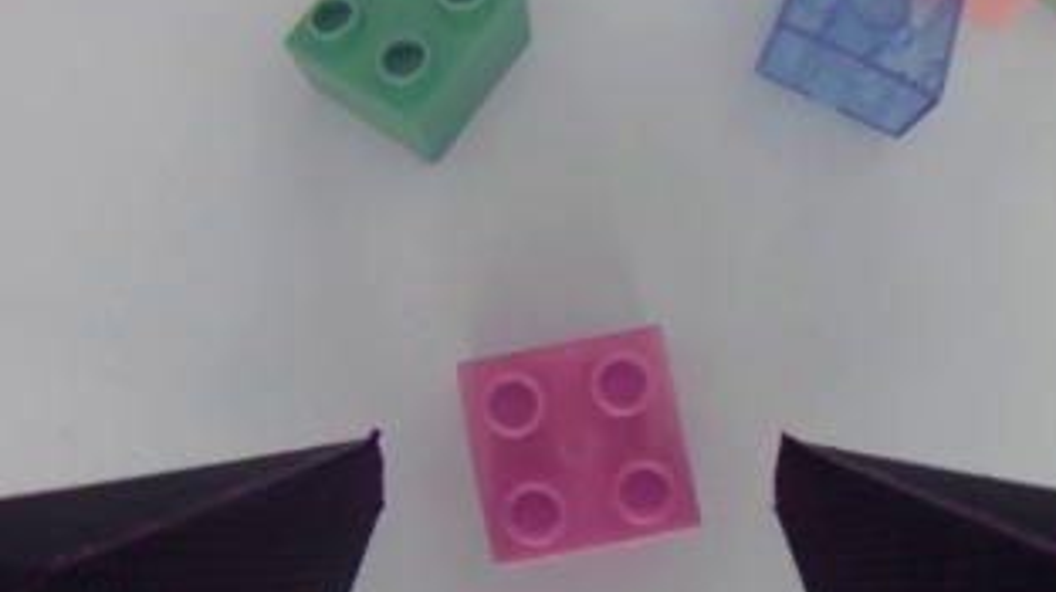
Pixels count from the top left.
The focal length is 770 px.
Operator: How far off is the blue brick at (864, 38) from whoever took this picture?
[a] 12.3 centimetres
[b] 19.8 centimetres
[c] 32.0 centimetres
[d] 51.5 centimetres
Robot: [a]
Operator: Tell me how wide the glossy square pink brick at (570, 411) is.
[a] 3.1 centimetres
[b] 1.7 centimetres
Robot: [a]
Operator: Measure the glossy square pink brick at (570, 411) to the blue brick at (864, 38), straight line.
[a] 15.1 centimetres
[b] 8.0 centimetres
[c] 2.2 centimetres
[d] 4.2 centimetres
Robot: [b]
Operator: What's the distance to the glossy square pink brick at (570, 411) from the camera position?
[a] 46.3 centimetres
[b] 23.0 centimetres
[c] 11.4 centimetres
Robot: [c]
